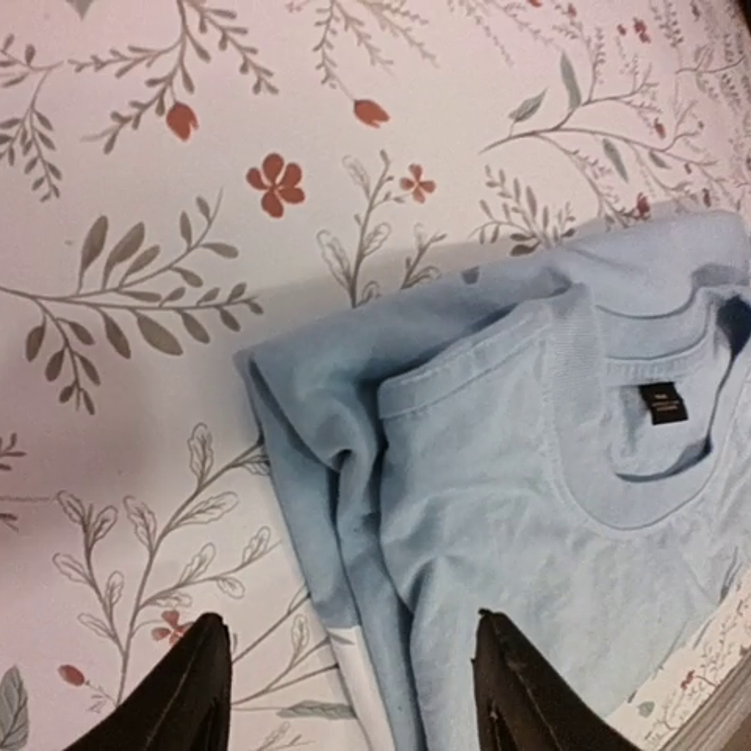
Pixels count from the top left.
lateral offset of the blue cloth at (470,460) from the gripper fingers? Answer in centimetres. right by 3.0cm
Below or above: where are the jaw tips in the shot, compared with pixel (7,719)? above
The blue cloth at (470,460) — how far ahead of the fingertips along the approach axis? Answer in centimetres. about 5.0cm
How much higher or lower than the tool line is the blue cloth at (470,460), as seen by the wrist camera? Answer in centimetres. up by 0.7cm
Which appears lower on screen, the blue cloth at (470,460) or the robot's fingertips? the robot's fingertips
